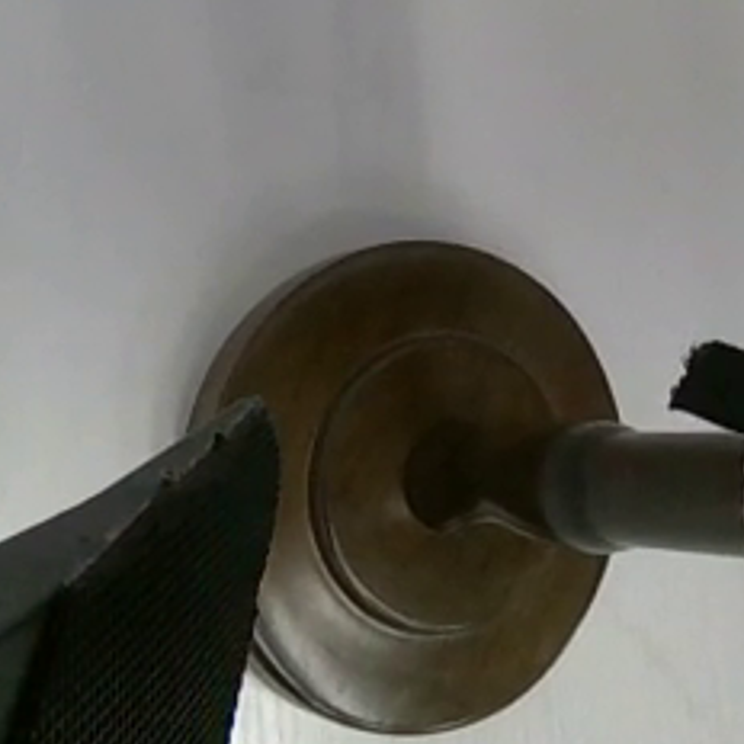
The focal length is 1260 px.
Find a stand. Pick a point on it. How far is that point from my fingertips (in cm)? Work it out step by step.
Where the fingertips would meet: pixel (540, 425), depth ≈ 14.9 cm
Stand: pixel (402, 476), depth ≈ 37.9 cm
Forward = object depth - fingertip depth = 37.9 - 14.9 = 23.0 cm
Right of the fingertips ≈ -4.5 cm
Down from the fingertips ≈ 4.3 cm
Distance = √(forward² + right² + down²) = √(23.0² + (-4.5)² + 4.3²) = 23.8 cm
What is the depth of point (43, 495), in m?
0.342
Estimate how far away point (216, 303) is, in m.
0.377
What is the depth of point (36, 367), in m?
0.343
